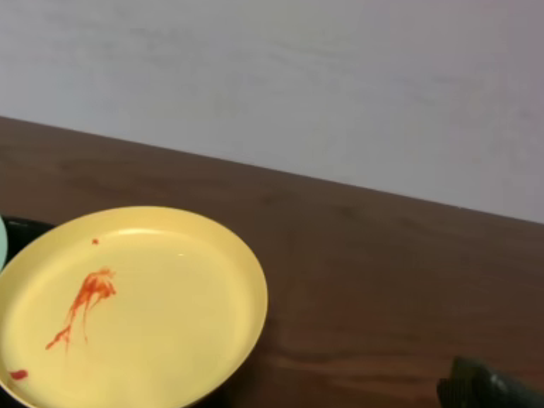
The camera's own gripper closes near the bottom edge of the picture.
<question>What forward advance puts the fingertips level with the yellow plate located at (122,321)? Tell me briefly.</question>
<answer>18.5 centimetres forward.</answer>
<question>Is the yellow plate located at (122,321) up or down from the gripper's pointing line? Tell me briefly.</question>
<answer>Shift down.</answer>
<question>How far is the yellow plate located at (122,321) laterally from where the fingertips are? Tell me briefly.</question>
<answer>Probably 5.7 centimetres left.</answer>
